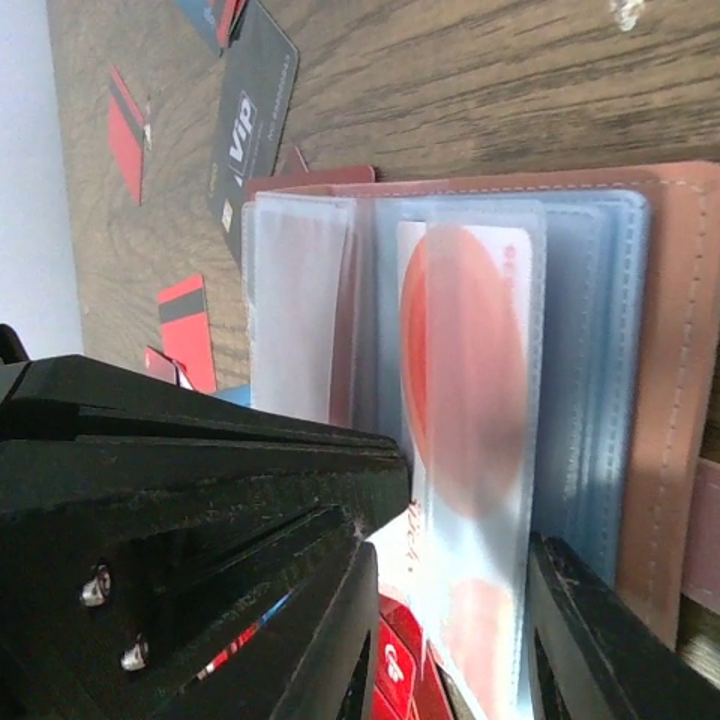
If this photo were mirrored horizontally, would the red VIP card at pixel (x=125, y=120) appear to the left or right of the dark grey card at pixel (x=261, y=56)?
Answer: Right.
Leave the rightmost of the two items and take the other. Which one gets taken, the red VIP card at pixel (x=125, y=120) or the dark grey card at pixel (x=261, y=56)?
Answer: The red VIP card.
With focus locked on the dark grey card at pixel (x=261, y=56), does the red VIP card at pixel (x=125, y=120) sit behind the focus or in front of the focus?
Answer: Behind the focus.
